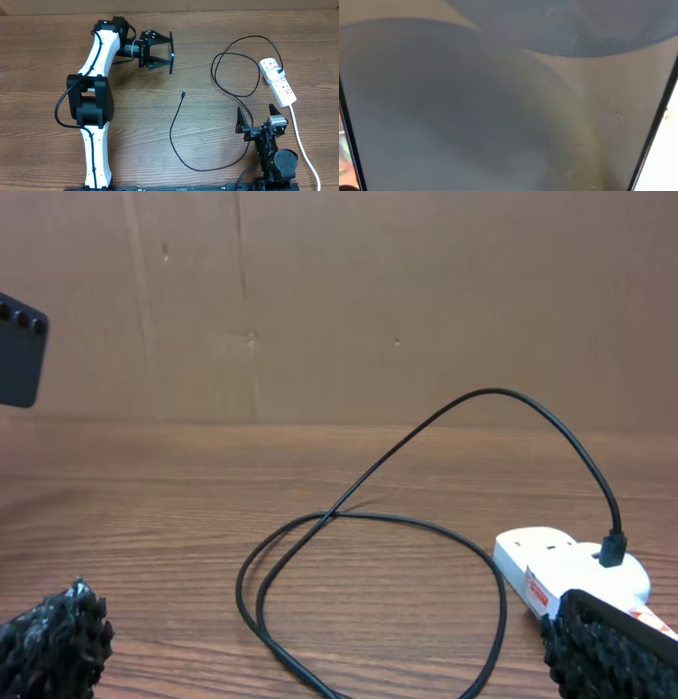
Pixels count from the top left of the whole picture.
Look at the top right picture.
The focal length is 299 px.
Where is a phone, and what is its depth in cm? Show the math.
Pixel: (502, 109)
Opposite edges: (341, 109), (664, 109)
Size in the image = 664 - 341 = 323 px
Actual size ≈ 7.4 cm
Distance from the camera = focal length * actual size / size in the image = 299 * 7.4 / 323 = 6.9 cm
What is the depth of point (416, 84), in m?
0.07
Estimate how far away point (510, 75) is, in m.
0.07
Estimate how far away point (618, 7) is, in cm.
5.8
